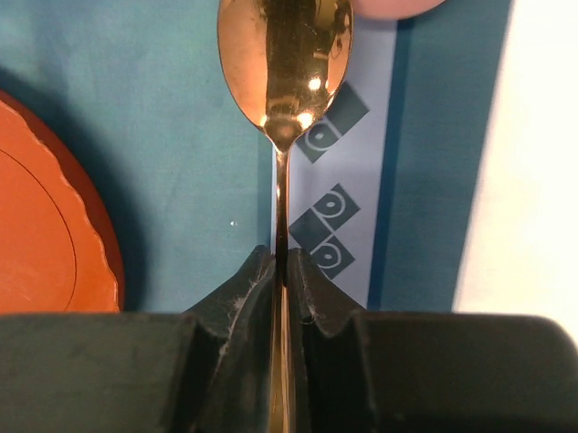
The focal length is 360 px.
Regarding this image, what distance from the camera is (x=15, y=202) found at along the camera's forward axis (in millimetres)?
163

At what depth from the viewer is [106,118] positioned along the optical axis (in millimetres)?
151

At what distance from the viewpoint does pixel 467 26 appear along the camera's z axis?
5.10 inches

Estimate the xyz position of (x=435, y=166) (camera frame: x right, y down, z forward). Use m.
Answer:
(0.059, -0.020, 0.145)

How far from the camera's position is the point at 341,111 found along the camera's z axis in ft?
0.465

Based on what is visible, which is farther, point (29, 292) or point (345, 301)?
point (29, 292)

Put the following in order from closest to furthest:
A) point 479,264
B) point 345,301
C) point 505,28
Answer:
1. point 345,301
2. point 505,28
3. point 479,264

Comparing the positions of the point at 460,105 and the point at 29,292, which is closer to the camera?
the point at 460,105

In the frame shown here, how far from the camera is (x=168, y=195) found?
0.158 metres

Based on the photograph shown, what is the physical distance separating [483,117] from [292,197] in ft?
0.268

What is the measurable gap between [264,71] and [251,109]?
1.1cm

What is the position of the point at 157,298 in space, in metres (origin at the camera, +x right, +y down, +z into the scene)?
(-0.064, 0.040, 0.174)

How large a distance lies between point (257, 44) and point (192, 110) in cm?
6.1

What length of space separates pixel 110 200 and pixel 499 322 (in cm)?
16.4

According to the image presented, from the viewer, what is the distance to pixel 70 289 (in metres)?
0.174

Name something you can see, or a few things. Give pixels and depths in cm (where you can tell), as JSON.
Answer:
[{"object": "teal placemat", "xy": [180, 133], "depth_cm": 15.0}, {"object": "salmon cup", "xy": [399, 4]}, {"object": "gold spoon", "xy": [285, 51], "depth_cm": 9.5}]

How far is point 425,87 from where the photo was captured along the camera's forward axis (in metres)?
0.137

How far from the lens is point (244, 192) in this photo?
0.155 m
